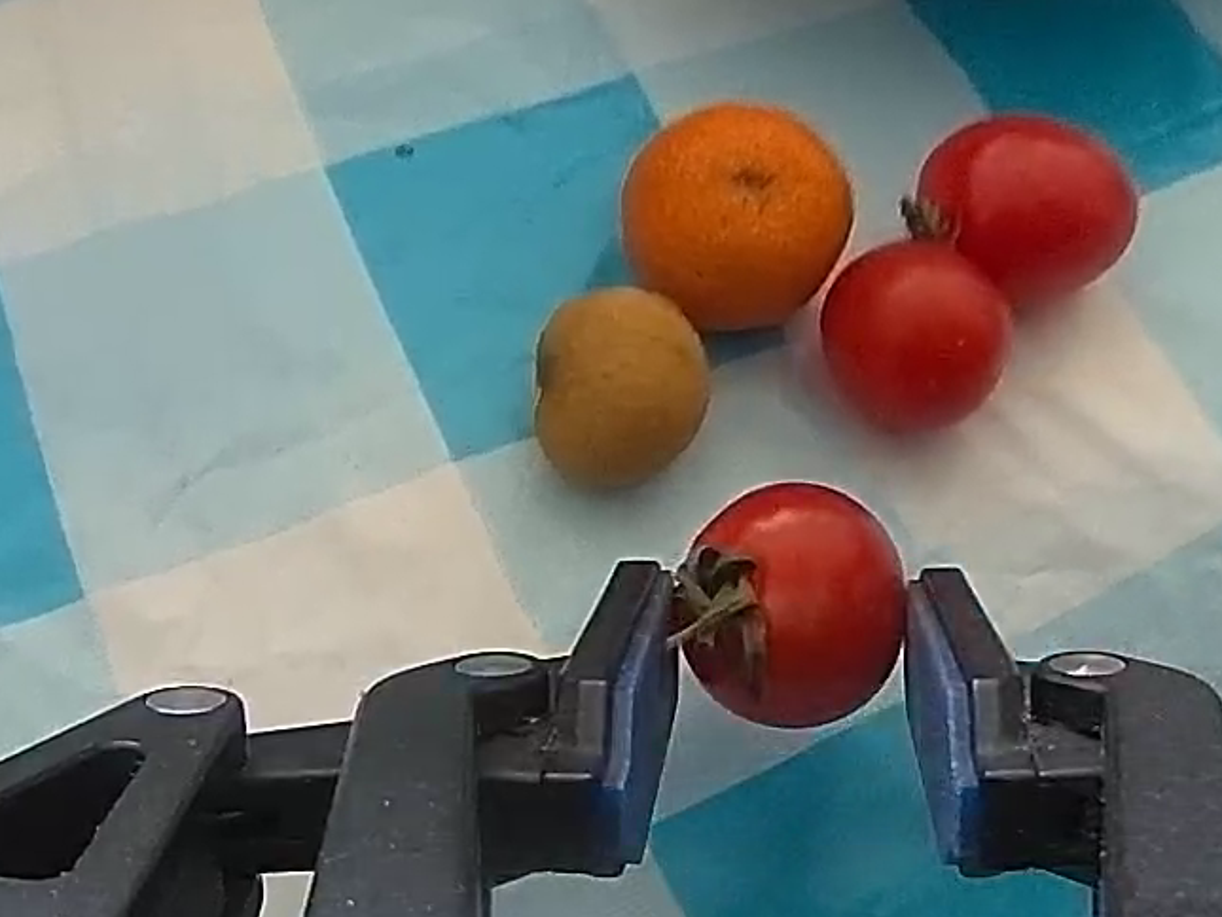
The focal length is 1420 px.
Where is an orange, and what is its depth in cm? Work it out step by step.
Position in the image: (734, 197)
Edges: (644, 144), (825, 279)
Size in the image = √((825 - 644)² + (279 - 144)²) = 226 px
Actual size ≈ 3.2 cm
Depth = focal length · actual size / size in the image = 1420 · 3.2 / 226 = 20.1 cm
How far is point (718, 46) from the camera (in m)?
0.247
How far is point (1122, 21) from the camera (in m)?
0.270
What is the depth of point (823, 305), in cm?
20.6
